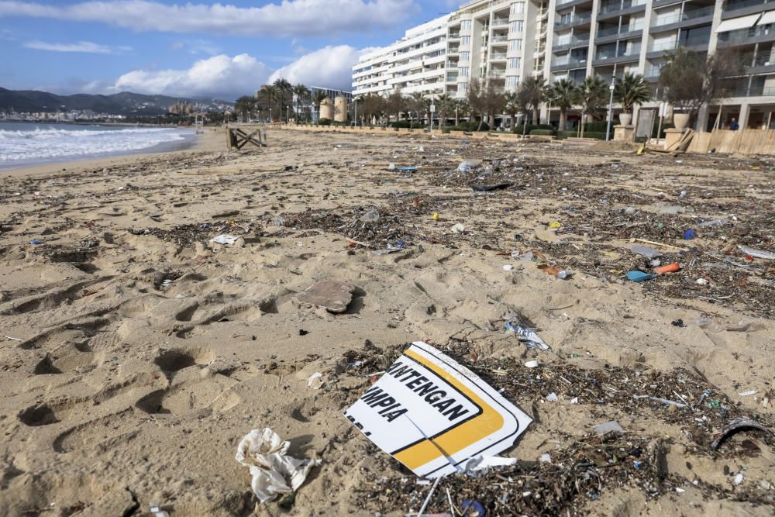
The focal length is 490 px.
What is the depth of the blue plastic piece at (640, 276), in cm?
446.1
